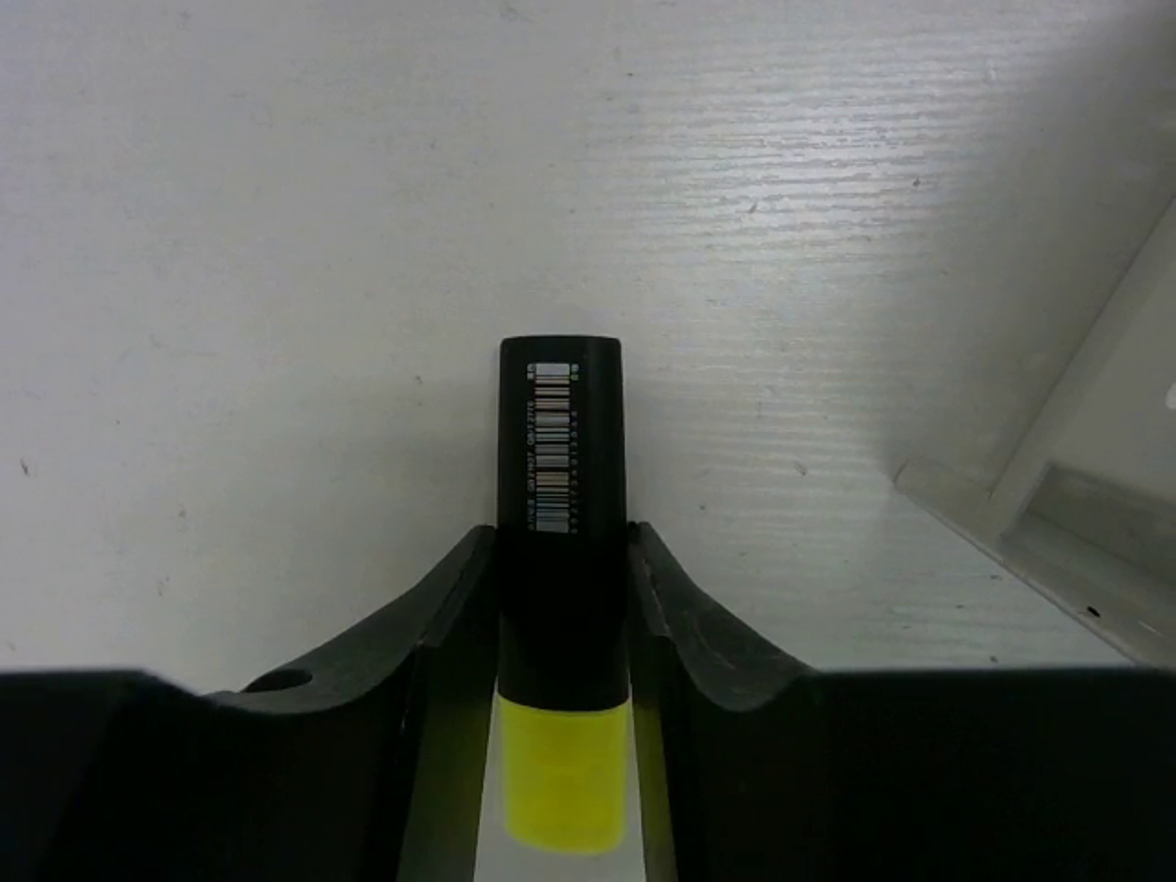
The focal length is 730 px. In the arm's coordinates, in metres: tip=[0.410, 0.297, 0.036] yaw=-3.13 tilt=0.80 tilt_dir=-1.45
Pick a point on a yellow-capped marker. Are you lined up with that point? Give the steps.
Yellow-capped marker: at (561, 462)
Where the gripper would land if lowered straight down: (566, 540)
Gap right in the picture ≈ 0.001 m
Gap up in the picture ≈ 0.018 m
Picture right, in the arm's axes = (cos(yaw), sin(yaw)) = (cos(-3.13), sin(-3.13)) = (-1.000, -0.012)
Picture up, in the arm's axes = (-sin(yaw), cos(yaw)) = (0.012, -1.000)
Move = gap right × picture right + gap up × picture up = 0.001 × (-1.000, -0.012) + 0.018 × (0.012, -1.000) = (-0.001, -0.018) m
New position = tip + move = (0.410, 0.297) + (-0.001, -0.018) = (0.409, 0.279) m
Distance to move = √((-0.001)² + (-0.018)²) = 0.018 m
Lined up (within 0.02 m)? 0.018 < 0.02, so yes
